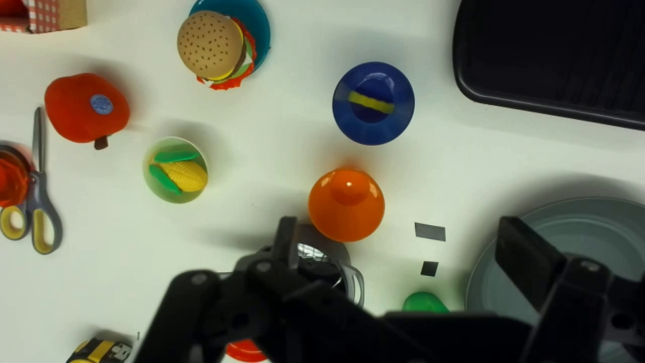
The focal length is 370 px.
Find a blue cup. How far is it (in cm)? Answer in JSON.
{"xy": [373, 104], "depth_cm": 41.0}
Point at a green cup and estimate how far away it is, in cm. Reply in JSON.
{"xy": [171, 144], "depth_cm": 43.7}
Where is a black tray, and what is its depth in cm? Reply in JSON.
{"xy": [550, 53], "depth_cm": 38.7}
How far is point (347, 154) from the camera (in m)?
0.44
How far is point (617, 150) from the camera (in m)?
0.41
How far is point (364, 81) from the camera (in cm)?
39.9
